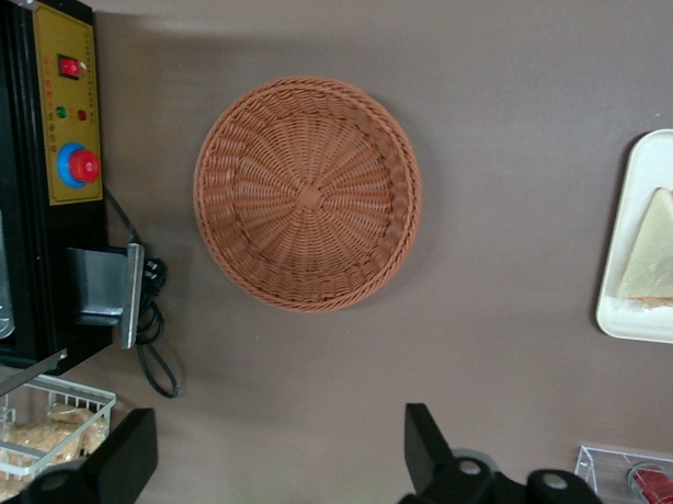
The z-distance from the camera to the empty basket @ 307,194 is 57.7 centimeters.
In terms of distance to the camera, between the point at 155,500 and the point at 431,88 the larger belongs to the point at 155,500.
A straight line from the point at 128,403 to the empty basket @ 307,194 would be 47.6 centimeters long.
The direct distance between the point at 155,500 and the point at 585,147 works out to 88.0 centimeters.
